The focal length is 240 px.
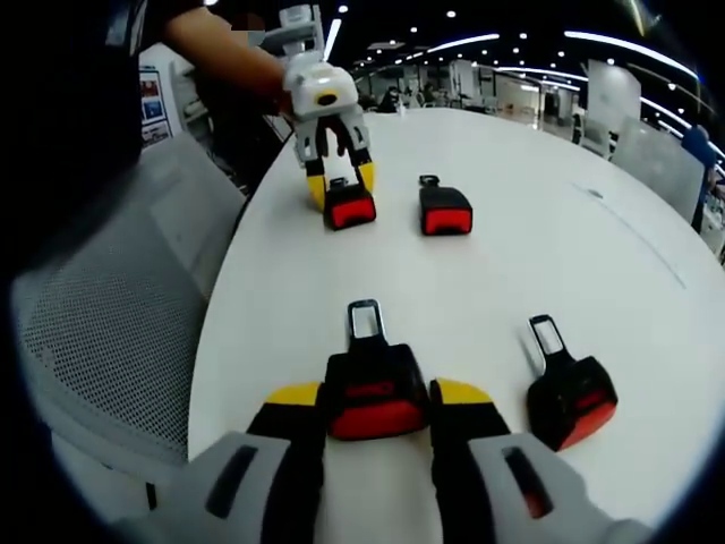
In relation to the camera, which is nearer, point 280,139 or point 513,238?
point 513,238

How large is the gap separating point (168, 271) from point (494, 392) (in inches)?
11.91

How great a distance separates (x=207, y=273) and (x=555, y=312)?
359 millimetres

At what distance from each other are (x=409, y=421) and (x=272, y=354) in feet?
0.343

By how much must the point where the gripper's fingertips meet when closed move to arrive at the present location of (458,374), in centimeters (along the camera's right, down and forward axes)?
(4.8, -0.4, 0.1)

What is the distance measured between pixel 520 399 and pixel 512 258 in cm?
12.7

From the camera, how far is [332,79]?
190 mm

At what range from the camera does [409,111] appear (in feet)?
3.819

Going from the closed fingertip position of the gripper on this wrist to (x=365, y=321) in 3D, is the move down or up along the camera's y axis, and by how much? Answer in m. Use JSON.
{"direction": "up", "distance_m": 0.031}

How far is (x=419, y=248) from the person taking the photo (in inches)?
8.41

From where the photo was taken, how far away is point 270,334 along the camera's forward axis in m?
0.164

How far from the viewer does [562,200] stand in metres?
0.263

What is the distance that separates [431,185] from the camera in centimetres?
30.1

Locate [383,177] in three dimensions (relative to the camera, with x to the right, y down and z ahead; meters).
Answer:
(0.020, -0.158, 0.355)

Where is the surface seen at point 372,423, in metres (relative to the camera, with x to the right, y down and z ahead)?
(0.001, 0.067, 0.095)

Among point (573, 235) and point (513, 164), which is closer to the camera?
point (573, 235)

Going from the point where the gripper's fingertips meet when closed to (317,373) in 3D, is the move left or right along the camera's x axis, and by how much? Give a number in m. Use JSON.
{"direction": "left", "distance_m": 0.037}

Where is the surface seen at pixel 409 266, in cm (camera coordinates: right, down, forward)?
(3.3, -0.9, 19.8)

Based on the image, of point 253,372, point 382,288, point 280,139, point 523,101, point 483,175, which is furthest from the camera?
point 523,101

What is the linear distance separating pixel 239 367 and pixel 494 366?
172mm

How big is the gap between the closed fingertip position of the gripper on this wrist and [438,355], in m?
0.042

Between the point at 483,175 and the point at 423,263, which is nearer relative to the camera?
the point at 423,263

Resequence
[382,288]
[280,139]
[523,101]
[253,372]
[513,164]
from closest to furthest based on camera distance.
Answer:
[253,372] → [382,288] → [513,164] → [280,139] → [523,101]

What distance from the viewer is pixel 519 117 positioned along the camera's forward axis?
12.459ft

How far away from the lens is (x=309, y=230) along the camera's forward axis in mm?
263

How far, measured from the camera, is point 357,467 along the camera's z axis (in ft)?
0.310

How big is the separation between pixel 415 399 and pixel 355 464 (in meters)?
0.050
